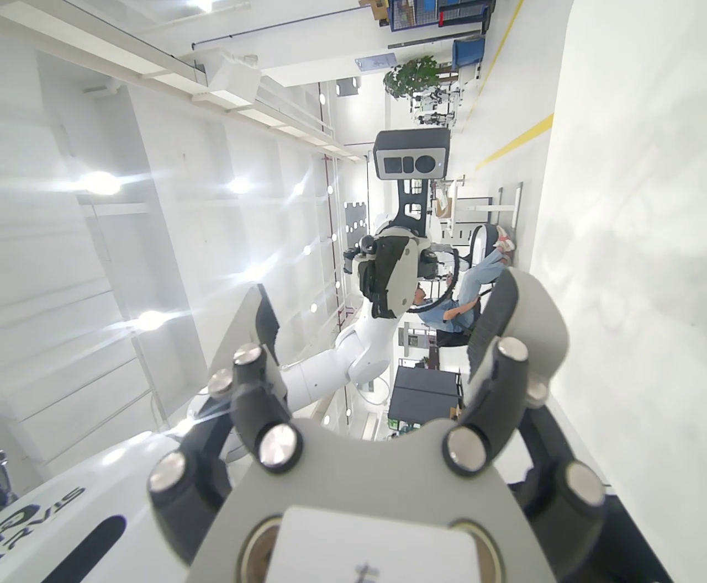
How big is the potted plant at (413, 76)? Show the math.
Physical span ≈ 106.0 cm
Edge pixels: (385, 89), (439, 65)
Span in pixels = √((439 - 385)² + (89 - 65)²) = 59 px
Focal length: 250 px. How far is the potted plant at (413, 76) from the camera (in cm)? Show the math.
Depth = focal length × physical span / span in pixels = 250 × 106.0 / 59 = 449.2 cm
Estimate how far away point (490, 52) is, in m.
3.832
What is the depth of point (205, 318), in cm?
424.5
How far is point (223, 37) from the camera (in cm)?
433.2
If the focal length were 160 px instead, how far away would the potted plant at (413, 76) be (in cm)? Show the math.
Depth = focal length × physical span / span in pixels = 160 × 106.0 / 59 = 287.5 cm
